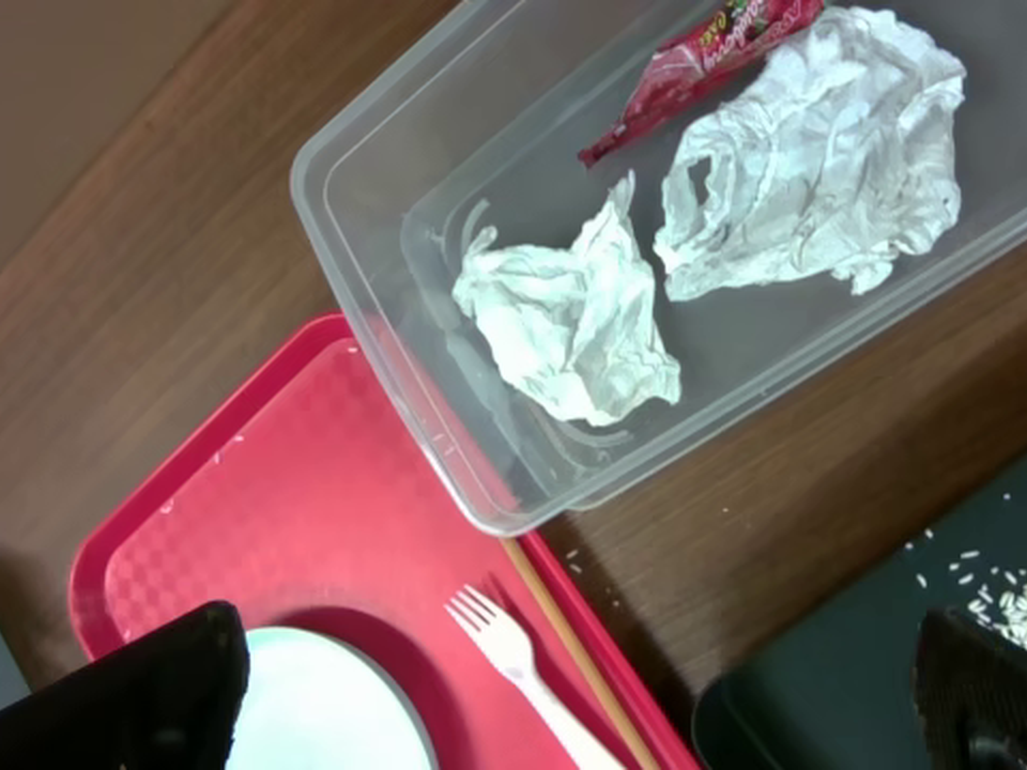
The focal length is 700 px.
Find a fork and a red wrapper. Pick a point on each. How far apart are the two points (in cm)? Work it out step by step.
Fork: at (491, 627), depth ≈ 36.2 cm
Red wrapper: at (696, 63), depth ≈ 31.6 cm
Offset in the image plane ≈ 29.2 cm
Depth offset = 36.2 - 31.6 = 4.6 cm
Straight-line distance = √(offset in the image plane² + depth offset²) = √(29.2² + 4.6²) = 29.6 cm
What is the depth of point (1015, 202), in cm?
29.4
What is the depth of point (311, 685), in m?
0.398
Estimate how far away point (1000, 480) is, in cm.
29.5
